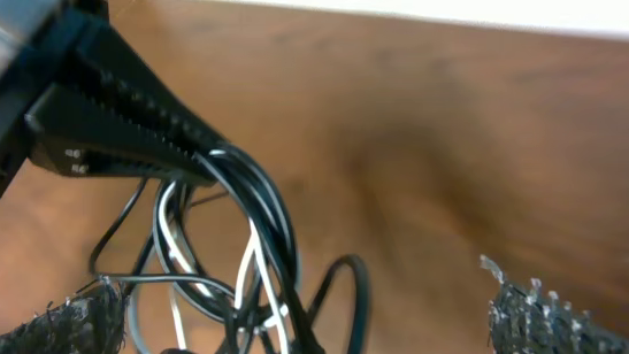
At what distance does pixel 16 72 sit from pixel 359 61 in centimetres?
51.4

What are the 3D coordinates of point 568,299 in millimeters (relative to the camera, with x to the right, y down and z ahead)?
(228, 110, 341)

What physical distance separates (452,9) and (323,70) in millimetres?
214

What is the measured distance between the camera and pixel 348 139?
507 millimetres

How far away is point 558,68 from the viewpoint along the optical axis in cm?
48.7

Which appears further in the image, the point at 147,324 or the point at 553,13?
the point at 553,13

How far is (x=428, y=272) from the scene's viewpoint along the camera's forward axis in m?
0.383

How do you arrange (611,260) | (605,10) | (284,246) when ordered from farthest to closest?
(605,10) > (611,260) > (284,246)

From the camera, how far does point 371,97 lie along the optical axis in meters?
0.540

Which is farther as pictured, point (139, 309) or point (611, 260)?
point (139, 309)

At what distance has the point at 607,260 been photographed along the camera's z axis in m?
0.351

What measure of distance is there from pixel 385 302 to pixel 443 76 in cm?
32.5

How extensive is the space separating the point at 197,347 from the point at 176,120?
0.320 m

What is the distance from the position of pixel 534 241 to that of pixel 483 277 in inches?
2.48

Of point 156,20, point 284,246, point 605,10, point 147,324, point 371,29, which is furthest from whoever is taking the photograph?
point 156,20

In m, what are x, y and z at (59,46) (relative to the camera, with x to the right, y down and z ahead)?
(-0.098, -0.050, 0.138)

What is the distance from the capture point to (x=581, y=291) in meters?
0.342

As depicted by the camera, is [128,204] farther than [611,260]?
Yes

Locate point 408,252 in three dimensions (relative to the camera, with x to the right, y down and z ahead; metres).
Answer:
(0.100, 0.080, 0.401)

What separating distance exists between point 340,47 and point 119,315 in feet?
1.937

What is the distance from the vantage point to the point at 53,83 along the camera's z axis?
13.5 cm

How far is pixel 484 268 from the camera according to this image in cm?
37.3

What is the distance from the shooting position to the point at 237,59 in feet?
2.229
